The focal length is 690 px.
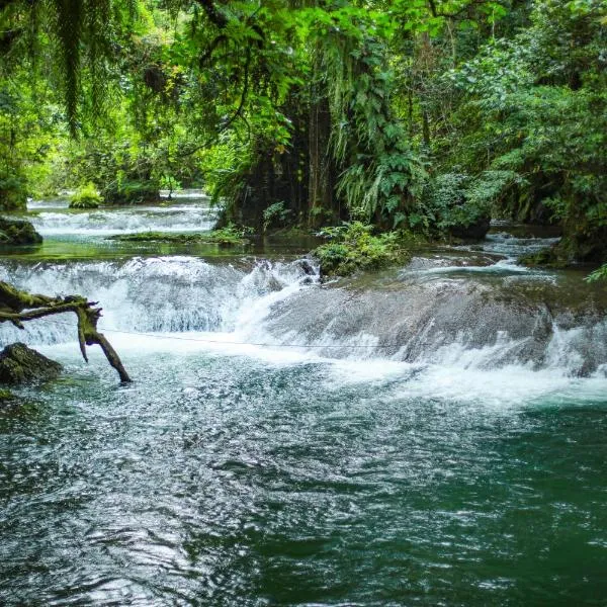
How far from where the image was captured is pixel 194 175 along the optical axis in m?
37.2

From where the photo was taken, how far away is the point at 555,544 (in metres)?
4.28

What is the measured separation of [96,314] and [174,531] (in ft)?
11.1

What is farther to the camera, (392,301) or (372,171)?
(372,171)

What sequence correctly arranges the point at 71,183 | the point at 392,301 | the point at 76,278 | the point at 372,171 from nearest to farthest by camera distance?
the point at 392,301, the point at 76,278, the point at 372,171, the point at 71,183

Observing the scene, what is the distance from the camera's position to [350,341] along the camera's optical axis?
31.8 ft

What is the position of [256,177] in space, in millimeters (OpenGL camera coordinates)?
(-1324, 3545, -19281)

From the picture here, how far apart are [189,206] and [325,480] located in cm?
2298

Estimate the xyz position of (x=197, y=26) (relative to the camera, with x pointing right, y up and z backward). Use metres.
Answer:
(-0.59, 1.53, -3.79)

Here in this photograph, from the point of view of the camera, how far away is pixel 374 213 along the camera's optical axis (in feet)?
51.5

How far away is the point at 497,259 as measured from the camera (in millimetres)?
12758

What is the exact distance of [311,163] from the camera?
1762 cm

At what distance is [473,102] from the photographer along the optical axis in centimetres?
1286

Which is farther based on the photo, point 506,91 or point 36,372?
point 506,91

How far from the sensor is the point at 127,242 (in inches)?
663

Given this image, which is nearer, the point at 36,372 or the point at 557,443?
the point at 557,443

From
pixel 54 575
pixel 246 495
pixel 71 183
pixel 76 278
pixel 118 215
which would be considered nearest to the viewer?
pixel 54 575

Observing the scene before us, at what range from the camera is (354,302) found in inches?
412

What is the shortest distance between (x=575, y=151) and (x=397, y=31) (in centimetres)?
352

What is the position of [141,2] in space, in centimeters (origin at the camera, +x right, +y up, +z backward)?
(-252, 466, -1062)

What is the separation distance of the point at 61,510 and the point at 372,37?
12.4 meters

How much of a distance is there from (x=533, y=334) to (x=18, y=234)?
13.1 metres

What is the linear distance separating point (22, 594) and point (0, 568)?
38 cm
